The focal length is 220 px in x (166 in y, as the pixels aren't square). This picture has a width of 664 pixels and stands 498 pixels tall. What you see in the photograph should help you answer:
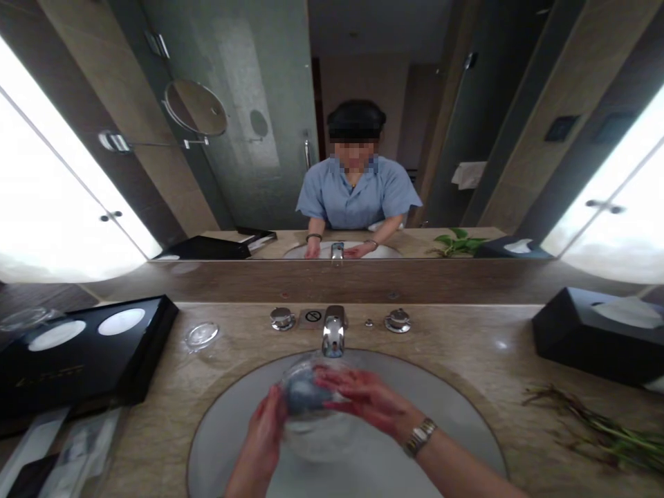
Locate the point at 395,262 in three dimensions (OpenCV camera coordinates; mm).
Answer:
(146, 42, 500)

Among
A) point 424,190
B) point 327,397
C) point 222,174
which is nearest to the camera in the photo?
point 327,397

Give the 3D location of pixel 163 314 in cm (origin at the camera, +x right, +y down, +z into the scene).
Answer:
(-41.2, 21.4, 53.2)

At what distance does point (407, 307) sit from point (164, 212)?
102.2 cm

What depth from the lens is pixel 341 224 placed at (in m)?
1.024

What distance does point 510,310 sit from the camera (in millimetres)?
567

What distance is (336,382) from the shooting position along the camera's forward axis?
0.374 meters

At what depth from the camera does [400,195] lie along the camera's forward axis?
877 millimetres

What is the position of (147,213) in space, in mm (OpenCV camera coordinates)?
(-695, -180, 817)

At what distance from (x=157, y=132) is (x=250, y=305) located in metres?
0.959

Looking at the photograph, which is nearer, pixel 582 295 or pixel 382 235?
pixel 582 295

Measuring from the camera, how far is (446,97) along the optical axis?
1.682 metres

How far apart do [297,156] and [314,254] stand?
97.3 cm

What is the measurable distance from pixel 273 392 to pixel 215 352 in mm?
188

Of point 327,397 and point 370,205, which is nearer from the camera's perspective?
point 327,397

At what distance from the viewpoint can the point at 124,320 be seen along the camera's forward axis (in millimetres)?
499

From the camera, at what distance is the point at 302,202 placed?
100.8 cm

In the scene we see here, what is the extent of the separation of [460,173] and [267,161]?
5.305 feet

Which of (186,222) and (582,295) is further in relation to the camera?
(186,222)

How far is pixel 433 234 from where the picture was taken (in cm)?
101.3

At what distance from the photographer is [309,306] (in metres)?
0.606

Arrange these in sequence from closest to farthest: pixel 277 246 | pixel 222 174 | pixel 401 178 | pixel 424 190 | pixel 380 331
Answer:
pixel 380 331 < pixel 401 178 < pixel 277 246 < pixel 222 174 < pixel 424 190

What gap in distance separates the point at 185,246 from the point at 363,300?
0.746m
